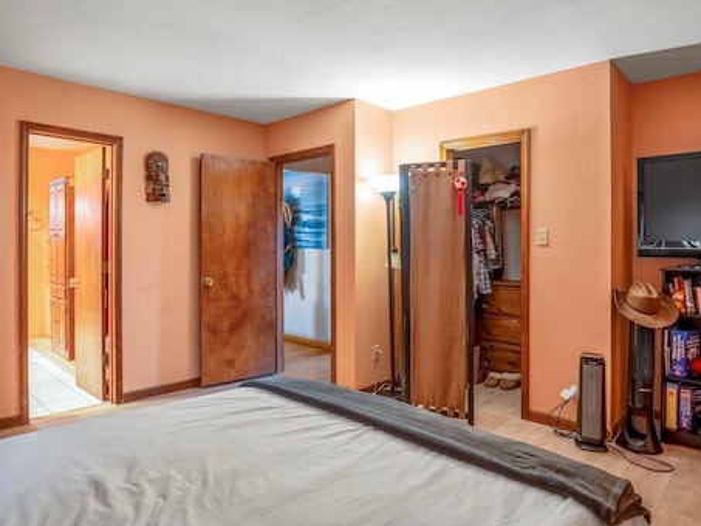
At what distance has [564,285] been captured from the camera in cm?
330

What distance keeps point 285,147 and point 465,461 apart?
349 cm

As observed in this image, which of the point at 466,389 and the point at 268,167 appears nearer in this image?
the point at 466,389

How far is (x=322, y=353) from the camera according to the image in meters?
5.57

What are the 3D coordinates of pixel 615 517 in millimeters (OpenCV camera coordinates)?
(613, 595, 1180)

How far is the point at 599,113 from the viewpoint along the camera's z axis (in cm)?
310

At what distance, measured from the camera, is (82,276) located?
3.87 meters

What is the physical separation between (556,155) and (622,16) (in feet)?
3.15

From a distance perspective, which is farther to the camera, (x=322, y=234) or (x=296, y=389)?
(x=322, y=234)

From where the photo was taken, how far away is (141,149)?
11.9 ft

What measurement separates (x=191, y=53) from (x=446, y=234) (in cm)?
202

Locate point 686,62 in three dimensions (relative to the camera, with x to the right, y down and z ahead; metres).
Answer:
(2.07, -1.25, 3.12)

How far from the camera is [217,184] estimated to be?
158 inches

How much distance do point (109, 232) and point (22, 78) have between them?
1195 millimetres

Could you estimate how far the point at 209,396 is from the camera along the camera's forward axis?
190 centimetres

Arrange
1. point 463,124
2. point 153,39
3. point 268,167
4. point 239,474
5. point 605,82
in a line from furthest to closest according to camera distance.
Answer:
1. point 268,167
2. point 463,124
3. point 605,82
4. point 153,39
5. point 239,474

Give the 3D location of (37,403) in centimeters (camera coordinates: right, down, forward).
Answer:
(-247, 110, 355)

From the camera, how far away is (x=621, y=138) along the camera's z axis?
3278 millimetres

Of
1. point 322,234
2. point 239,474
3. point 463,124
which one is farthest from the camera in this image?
point 322,234

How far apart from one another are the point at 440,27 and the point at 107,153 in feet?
8.56

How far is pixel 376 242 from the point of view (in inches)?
157

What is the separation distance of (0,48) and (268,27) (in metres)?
1.62

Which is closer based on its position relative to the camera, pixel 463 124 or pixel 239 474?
pixel 239 474
